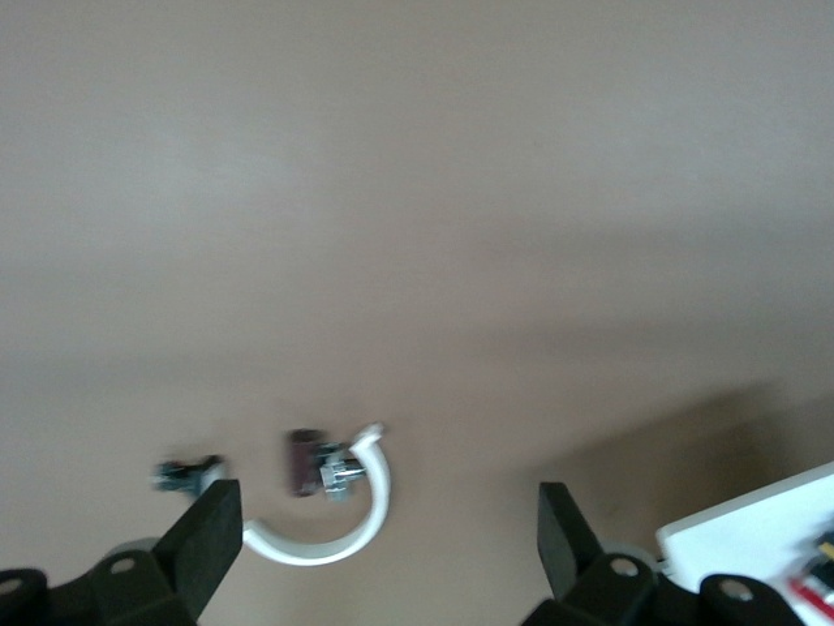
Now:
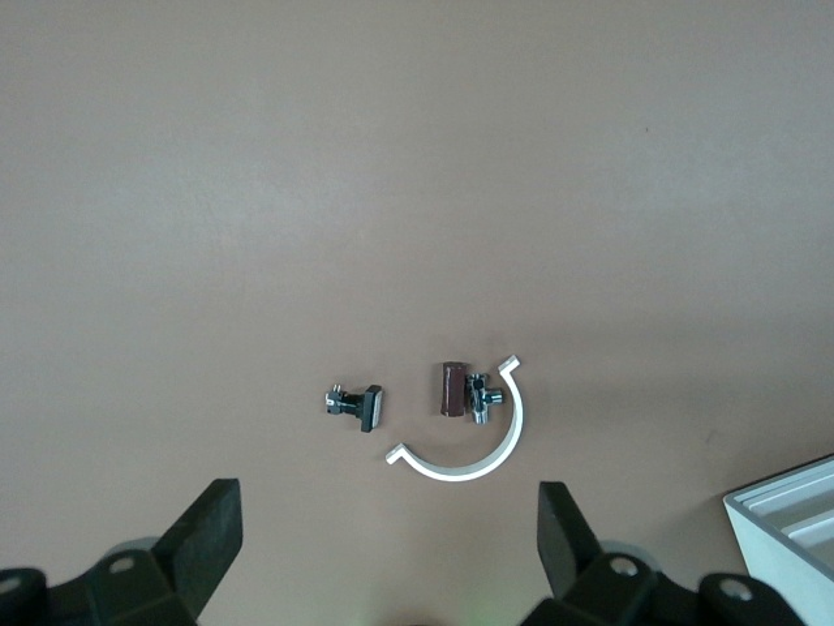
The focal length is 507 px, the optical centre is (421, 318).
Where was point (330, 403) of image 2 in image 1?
[158, 479]
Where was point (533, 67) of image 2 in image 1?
[388, 62]
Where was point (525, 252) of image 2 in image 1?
[387, 300]
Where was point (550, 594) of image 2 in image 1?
on the gripper
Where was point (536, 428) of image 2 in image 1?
[408, 500]
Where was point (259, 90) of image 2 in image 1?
[28, 94]
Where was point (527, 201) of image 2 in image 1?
[386, 237]
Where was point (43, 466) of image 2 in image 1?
out of view
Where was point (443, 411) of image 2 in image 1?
[295, 486]
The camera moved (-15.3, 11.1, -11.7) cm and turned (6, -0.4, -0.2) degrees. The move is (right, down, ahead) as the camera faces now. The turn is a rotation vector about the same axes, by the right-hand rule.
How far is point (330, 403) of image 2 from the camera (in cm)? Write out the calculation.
Match in image 1: (158, 479)
Lens distortion: small
Corrected for the turn = (158, 479) rotated by (-6, 0.4, 0.2) degrees = (151, 538)
Disparity in x = 151 − 330 = -179 px
Pixels from centre = 151 − 421 = -270 px
Depth = (focal length × move right − pixels from centre × move ahead) / disparity = (507 × (-15.3) − (-270) × (-11.7)) / (-179) = (-7757.1 − 3159) / (-179) = -10916.1 / (-179) = 61.0 cm
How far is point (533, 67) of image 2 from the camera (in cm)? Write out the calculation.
Match in image 1: (388, 62)
Lens distortion: small
Corrected for the turn = (388, 62) rotated by (-6, 0.4, 0.2) degrees = (394, 125)
Disparity in x = 394 − 533 = -139 px
Pixels from centre = 394 − 421 = -27 px
Depth = (focal length × move right − pixels from centre × move ahead) / disparity = (507 × (-15.3) − (-27) × (-11.7)) / (-139) = (-7757.1 − 315.9) / (-139) = -8073 / (-139) = 58.1 cm
